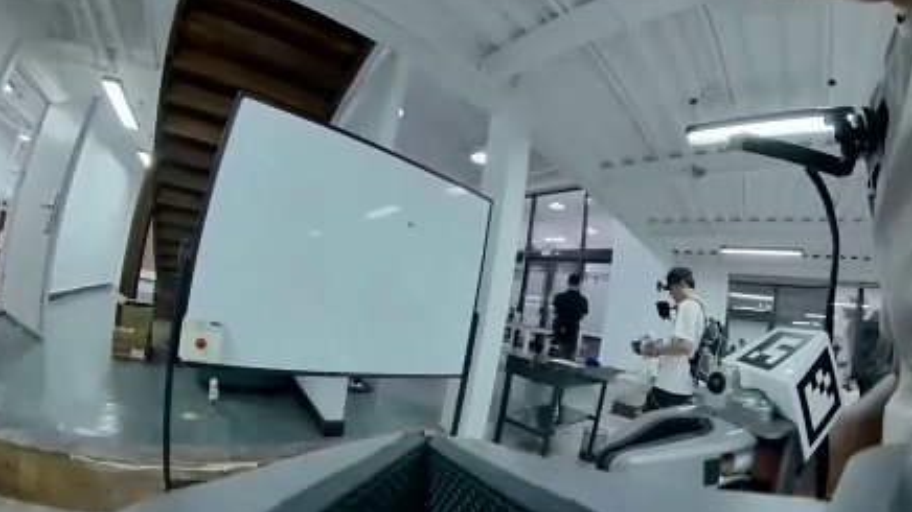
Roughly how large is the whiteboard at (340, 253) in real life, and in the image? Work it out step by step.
Real size ≈ 87.3 cm
Opposite edges: (319, 372), (361, 141)
Size in the image = sqrt((361 - 319)^2 + (372 - 141)^2) = 235 px
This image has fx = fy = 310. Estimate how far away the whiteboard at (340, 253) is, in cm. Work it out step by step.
Distance = focal length * real size / size in the image = 310 * 87.3 / 235 = 115.2 cm
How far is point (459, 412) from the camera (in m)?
1.496
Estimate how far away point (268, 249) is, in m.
0.964
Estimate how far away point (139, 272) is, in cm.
227.4
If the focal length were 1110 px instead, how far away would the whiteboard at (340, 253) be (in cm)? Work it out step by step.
Distance = focal length * real size / size in the image = 1110 * 87.3 / 235 = 412.4 cm
